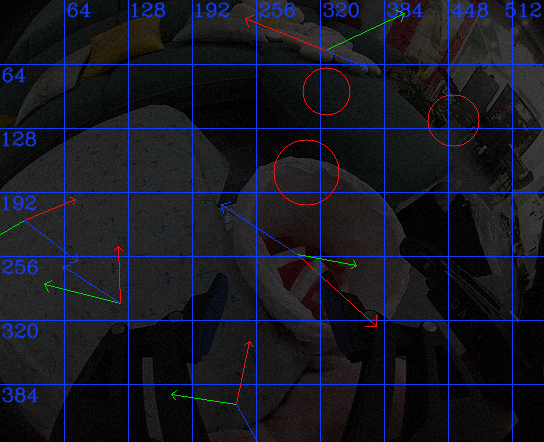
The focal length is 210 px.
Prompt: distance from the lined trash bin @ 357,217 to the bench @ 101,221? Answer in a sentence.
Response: The distance of the lined trash bin @ 357,217 from the bench @ 101,221 is about 41.3 centimeters.

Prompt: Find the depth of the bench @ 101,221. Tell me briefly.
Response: The bench @ 101,221 appears at a camera distance of 22.2 centimeters.

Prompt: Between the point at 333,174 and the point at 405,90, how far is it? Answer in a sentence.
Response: In the real scene, the point at 405,90 and the point at 333,174 are separated by 163.1 centimeters, point to point.

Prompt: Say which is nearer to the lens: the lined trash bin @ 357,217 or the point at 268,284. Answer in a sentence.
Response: Of the lined trash bin @ 357,217 and the point at 268,284, nearest the camera position is the point at 268,284.

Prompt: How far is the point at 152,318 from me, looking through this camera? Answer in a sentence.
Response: The point at 152,318 appears at a camera distance of 18.6 centimeters.

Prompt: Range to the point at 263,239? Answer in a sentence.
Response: By my estimate, the point at 263,239 is 40.7 centimeters from the camera.

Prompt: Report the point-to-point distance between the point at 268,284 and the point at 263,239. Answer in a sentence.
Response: The estimated distance from the point at 263,239 to the point at 268,284 is 20.4 centimeters.

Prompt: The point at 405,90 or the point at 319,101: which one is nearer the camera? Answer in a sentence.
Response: Of the point at 405,90 and the point at 319,101, nearest the camera position is the point at 319,101.

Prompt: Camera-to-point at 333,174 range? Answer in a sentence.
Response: The z-distance from the camera to the point at 333,174 is 31.5 centimeters.

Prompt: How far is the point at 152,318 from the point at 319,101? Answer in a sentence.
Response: The straight-line distance between the point at 152,318 and the point at 319,101 is 68.5 centimeters.

